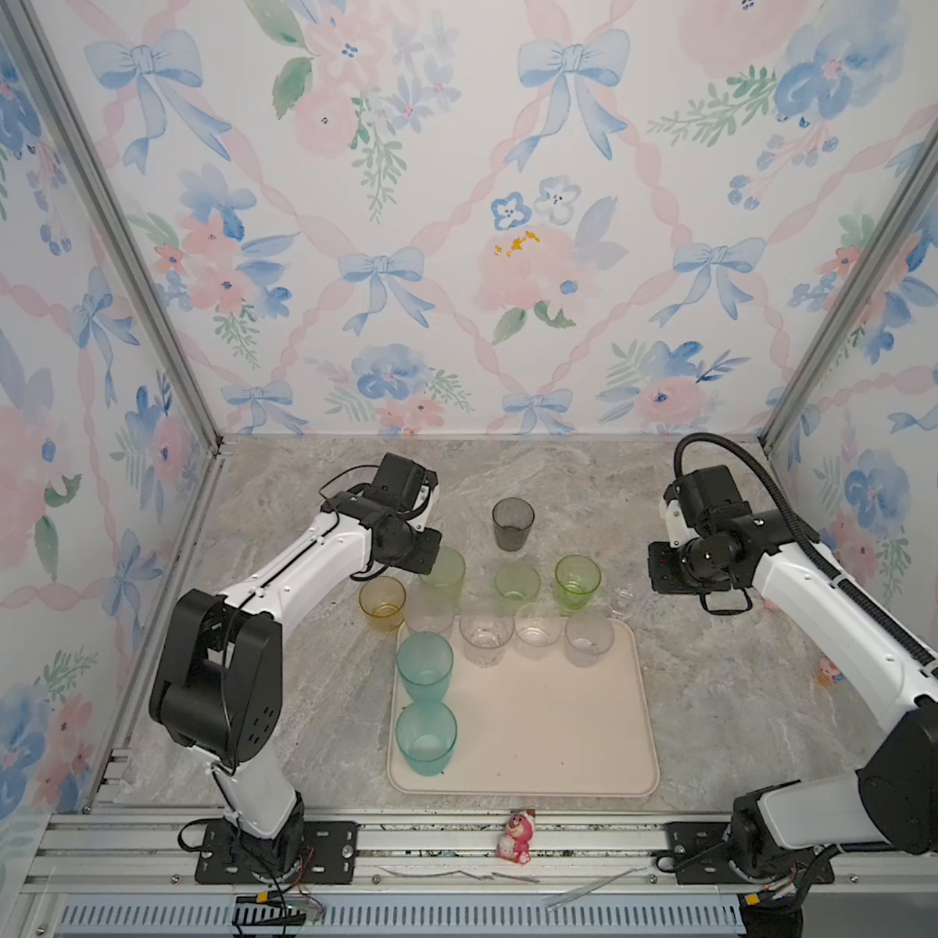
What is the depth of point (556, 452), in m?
1.24
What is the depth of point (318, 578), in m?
0.56
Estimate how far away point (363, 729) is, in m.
0.86
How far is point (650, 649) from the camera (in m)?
0.95
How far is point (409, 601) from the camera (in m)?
0.91
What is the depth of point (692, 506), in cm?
69.0
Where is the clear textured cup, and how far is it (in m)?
(538, 626), 0.950 m
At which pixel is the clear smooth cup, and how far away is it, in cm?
(485, 628), 95.5 cm
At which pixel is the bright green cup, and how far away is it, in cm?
(577, 578), 101.8 cm
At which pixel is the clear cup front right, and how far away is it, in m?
(630, 594), 0.999 m
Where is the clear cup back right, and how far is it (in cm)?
(601, 542), 108.4 cm
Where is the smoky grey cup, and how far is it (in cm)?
(512, 517), 110.8 cm
